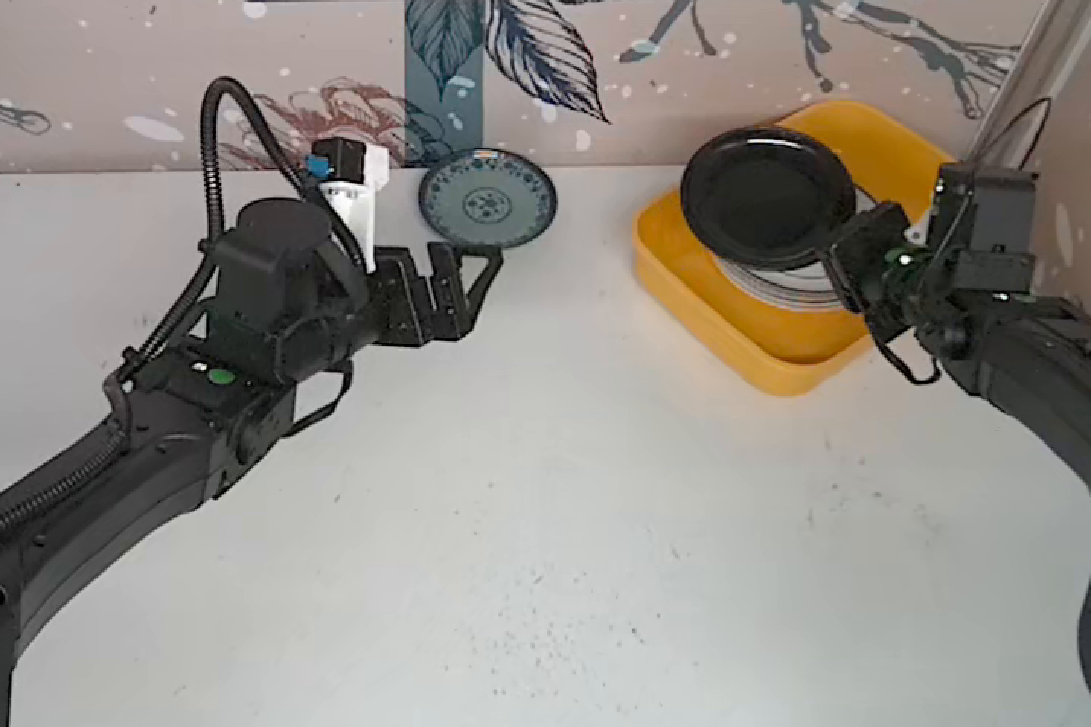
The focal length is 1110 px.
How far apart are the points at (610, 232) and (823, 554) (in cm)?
38.9
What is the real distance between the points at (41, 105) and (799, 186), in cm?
78.0
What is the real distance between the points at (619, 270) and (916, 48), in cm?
38.3
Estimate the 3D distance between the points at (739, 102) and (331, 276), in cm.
70.7
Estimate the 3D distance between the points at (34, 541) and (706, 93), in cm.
90.7
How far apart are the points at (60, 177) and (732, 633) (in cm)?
83.4
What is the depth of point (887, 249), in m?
0.846
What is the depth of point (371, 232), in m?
1.172
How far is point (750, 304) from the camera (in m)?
1.097
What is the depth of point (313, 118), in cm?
122.1
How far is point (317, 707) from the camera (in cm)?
86.9
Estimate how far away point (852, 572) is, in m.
0.959
